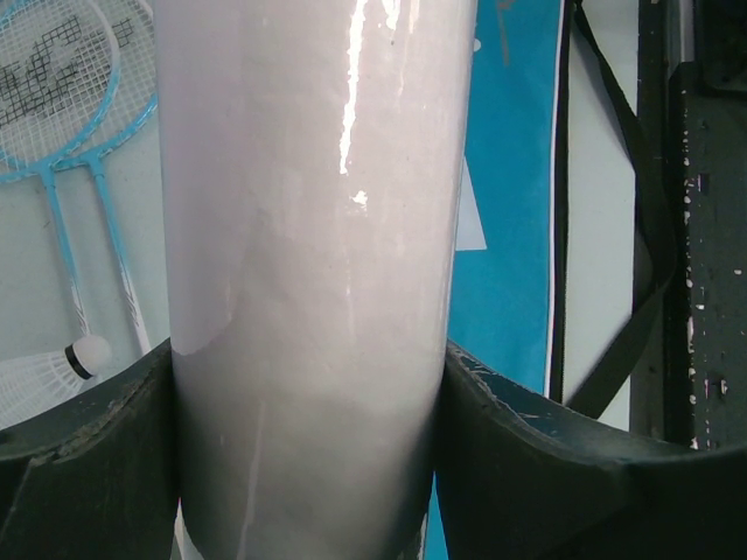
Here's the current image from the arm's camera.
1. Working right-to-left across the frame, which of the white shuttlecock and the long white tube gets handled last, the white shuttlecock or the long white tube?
The white shuttlecock.
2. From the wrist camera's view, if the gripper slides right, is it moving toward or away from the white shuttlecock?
Away from.
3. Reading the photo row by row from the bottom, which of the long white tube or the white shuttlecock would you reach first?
The white shuttlecock.
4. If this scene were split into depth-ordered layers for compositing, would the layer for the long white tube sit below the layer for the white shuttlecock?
No.
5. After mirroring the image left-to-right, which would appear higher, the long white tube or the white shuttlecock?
The long white tube.
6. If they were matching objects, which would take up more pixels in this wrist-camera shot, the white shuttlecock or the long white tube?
The long white tube.
